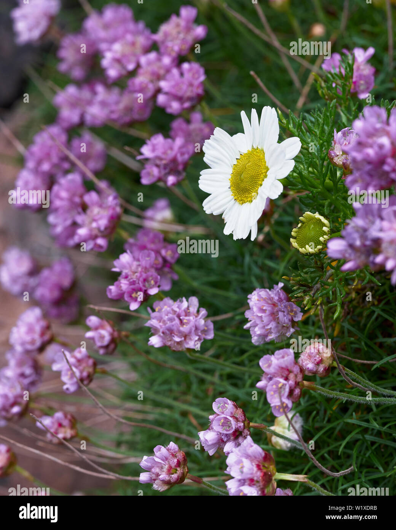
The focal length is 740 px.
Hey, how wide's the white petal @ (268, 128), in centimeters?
0.6 centimeters
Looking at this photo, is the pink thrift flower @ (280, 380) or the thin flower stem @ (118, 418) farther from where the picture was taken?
The thin flower stem
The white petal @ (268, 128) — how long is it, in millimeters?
16 millimeters
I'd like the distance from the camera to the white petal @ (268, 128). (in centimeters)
22.8 centimeters
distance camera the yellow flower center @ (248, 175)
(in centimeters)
23.5 centimeters
